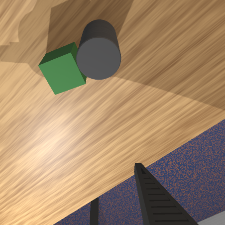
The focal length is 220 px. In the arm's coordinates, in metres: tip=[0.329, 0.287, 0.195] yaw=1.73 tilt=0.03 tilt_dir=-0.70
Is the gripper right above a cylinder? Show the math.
Cylinder: pixel (98, 50)
Going straight down, the gripper lands at: (76, 85)
Offset right in the image ≈ 0.025 m
Offset up in the image ≈ 0.049 m
Image right, in the arm's axes = (cos(yaw), sin(yaw)) = (cos(1.73), sin(1.73)) = (-0.159, 0.987)
Image up, in the arm's axes = (-sin(yaw), cos(yaw)) = (-0.987, -0.159)
Move = offset right * image right + offset up * image up = 0.025 * (-0.159, 0.987) + 0.049 * (-0.987, -0.159) = (-0.052, 0.017) m
New position = tip + move = (0.329, 0.287) + (-0.052, 0.017) = (0.277, 0.304) m
Distance to move = sqrt((-0.052)^2 + 0.017^2) = 0.055 m
Lined up (within 0.02 m)? 0.055 >= 0.02, so no
